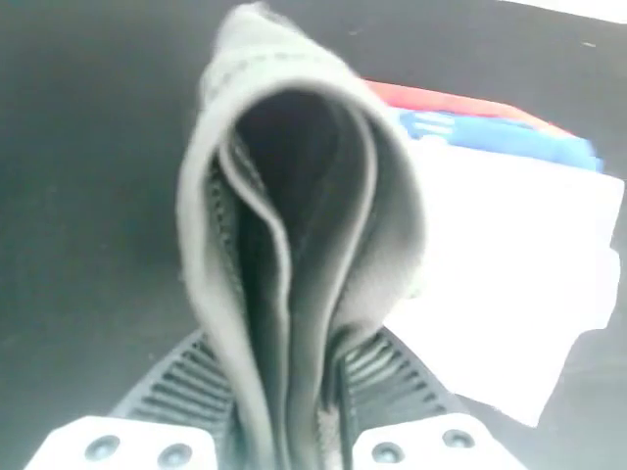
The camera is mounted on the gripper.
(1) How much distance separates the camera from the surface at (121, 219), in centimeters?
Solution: 30.7 cm
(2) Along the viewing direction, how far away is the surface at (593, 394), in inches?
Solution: 12.7 in
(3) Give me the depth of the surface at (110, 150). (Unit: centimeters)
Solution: 31.4 cm
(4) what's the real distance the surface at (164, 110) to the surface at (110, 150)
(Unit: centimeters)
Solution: 4.7 cm
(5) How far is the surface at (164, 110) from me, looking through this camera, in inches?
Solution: 12.7 in
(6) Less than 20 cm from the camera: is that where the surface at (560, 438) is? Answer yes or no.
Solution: no
